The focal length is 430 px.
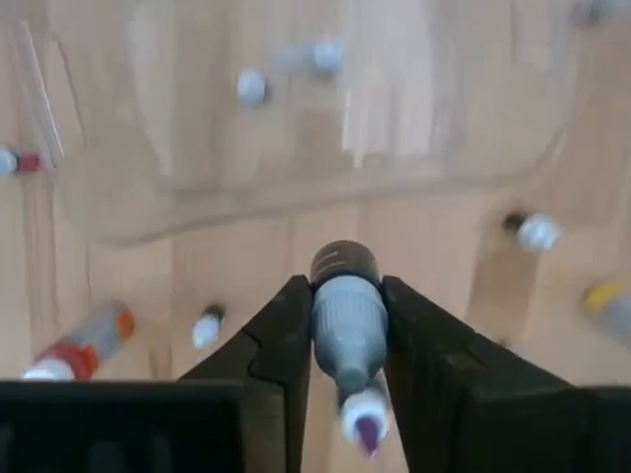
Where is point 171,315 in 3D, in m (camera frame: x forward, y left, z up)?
(0.331, 0.113, -0.063)

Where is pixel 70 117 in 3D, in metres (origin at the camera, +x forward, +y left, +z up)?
(0.304, 0.180, 0.087)

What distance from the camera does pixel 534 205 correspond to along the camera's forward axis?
12.30 inches

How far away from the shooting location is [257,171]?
309 mm

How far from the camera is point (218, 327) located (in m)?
0.328

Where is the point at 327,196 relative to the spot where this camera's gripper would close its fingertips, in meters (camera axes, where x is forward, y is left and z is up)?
(0.203, -0.002, 0.047)

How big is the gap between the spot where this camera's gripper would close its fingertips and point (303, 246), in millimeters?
211

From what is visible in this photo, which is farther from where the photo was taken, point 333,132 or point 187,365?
point 187,365

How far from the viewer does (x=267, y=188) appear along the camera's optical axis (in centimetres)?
31.1

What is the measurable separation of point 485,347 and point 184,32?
0.298 metres

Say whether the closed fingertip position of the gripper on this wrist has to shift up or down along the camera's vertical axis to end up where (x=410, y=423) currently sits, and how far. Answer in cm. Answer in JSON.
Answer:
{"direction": "down", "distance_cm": 1.9}

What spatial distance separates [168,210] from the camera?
31.6 cm

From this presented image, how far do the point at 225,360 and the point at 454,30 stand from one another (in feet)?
0.975

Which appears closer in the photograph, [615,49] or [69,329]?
[615,49]

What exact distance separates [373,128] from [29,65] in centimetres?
25.2

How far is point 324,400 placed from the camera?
33.9 centimetres

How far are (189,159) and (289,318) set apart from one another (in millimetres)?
254

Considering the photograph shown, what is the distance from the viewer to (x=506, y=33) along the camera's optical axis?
29.1 cm

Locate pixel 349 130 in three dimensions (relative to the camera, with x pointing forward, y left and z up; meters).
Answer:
(0.303, -0.024, 0.075)

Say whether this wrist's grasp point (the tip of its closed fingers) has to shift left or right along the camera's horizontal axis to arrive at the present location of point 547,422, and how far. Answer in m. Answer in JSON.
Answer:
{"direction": "right", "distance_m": 0.018}

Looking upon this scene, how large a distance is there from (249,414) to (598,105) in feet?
1.144

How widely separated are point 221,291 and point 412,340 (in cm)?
26.3

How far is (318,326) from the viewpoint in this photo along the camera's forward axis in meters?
0.089

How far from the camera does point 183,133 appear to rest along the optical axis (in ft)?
1.000
